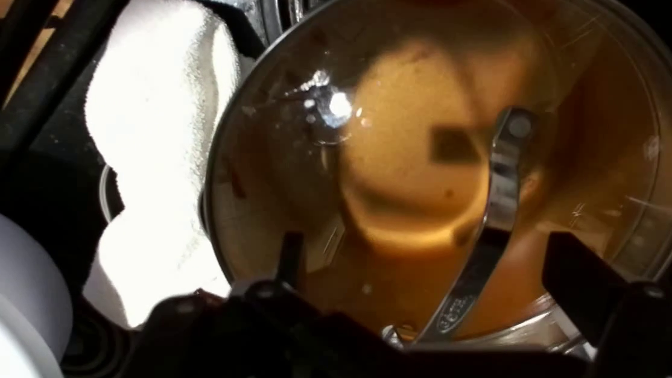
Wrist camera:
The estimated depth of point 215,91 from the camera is 11 in.
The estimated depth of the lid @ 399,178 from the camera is 13 in.
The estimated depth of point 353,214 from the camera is 13 in.
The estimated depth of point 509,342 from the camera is 10 in.
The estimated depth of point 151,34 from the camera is 11 in.
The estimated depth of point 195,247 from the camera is 12 in.
